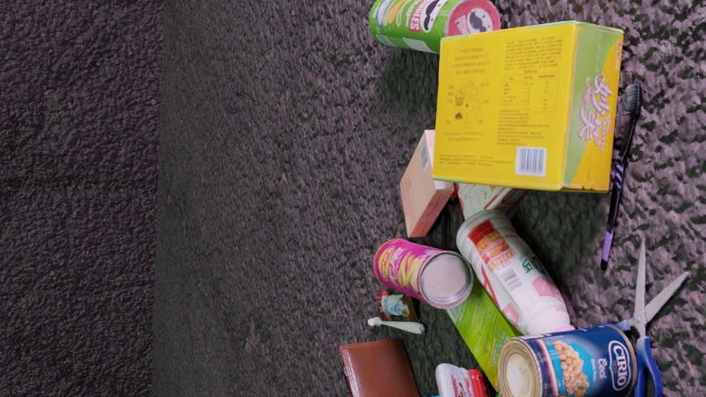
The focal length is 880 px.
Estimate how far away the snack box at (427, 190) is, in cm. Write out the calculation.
Opposite edges: (432, 129), (409, 237)
Real size across the view ≈ 14.4 cm
Size in the image = √((432 − 409)² + (237 − 129)²) = 110 px
Depth = focal length × real size / size in the image = 880 × 14.4 / 110 = 115.2 cm
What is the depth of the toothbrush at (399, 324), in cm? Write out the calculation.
Opposite edges: (368, 319), (425, 329)
Real size across the view ≈ 8.7 cm
Size in the image = √((425 − 368)² + (329 − 319)²) = 58 px
Depth = focal length × real size / size in the image = 880 × 8.7 / 58 = 132.0 cm
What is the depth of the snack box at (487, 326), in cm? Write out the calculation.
Opposite edges: (474, 276), (499, 389)
Real size across the view ≈ 14.1 cm
Size in the image = √((499 − 474)² + (389 − 276)²) = 116 px
Depth = focal length × real size / size in the image = 880 × 14.1 / 116 = 107.0 cm
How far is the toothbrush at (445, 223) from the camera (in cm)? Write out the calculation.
Opposite edges: (448, 203), (443, 248)
Real size across the view ≈ 5.8 cm
Size in the image = √((448 − 443)² + (248 − 203)²) = 45 px
Depth = focal length × real size / size in the image = 880 × 5.8 / 45 = 113.4 cm
